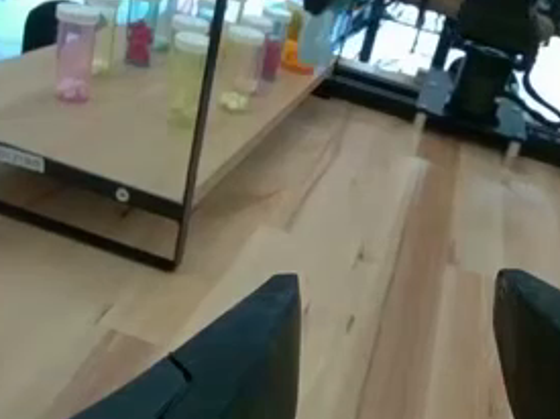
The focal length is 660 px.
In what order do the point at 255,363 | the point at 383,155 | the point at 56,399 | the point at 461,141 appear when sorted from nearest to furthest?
1. the point at 255,363
2. the point at 56,399
3. the point at 383,155
4. the point at 461,141

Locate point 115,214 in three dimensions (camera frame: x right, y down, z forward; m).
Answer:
(-0.104, 0.003, 0.432)

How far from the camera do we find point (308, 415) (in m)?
0.320

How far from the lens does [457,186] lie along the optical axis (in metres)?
0.605

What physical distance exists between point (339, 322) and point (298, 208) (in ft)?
0.428

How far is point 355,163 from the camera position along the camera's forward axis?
596 mm

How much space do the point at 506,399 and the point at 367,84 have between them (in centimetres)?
48.0

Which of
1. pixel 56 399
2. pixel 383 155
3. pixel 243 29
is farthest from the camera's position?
pixel 383 155

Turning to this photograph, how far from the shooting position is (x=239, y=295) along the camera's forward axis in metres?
0.391

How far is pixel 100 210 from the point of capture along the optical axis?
0.431 metres

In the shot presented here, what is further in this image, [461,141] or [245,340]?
[461,141]

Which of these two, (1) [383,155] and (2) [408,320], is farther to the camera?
(1) [383,155]

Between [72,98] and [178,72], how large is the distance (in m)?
0.096

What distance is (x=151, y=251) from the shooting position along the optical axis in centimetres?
40.3

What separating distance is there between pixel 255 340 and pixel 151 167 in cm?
33.6

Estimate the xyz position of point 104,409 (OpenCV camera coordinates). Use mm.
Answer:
(-17, 19, 65)

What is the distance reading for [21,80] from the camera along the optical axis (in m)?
0.481

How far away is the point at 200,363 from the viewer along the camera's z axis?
2.91 inches

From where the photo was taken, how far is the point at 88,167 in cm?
38.9

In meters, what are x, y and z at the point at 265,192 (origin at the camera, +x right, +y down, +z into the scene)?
(-0.010, -0.014, 0.511)

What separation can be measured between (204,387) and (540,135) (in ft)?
2.395

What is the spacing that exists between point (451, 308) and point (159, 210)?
0.638 feet

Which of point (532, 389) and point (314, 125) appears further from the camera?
point (314, 125)
